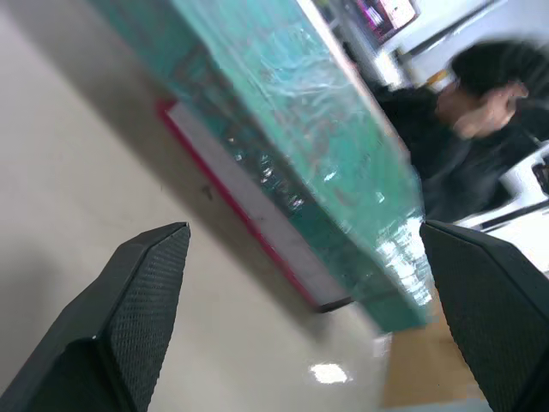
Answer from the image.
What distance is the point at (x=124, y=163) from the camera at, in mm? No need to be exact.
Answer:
Approximately 145 mm.
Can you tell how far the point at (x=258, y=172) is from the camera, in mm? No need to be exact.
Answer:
It's about 159 mm away.
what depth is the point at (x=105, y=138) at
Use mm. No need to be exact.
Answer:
142 mm from the camera.
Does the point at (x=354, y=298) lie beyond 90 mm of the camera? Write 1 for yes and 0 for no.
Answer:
1
